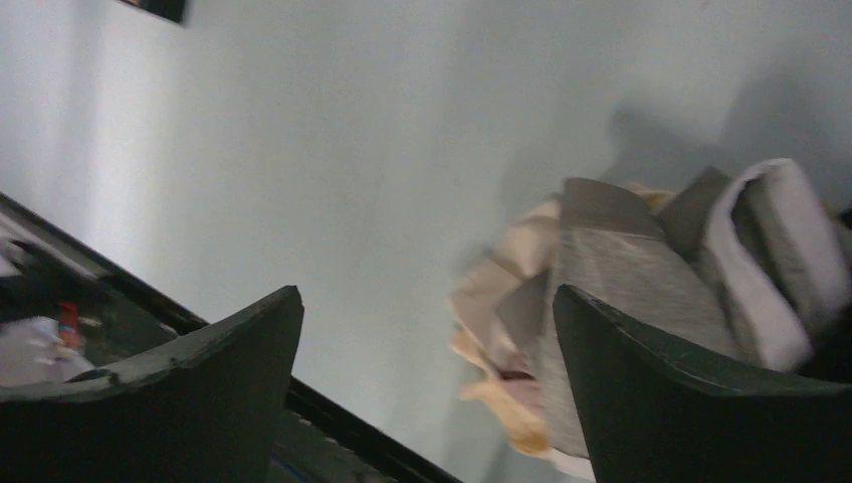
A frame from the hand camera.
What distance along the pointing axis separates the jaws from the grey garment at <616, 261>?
57 millimeters
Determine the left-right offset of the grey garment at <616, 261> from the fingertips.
right 100 millimeters
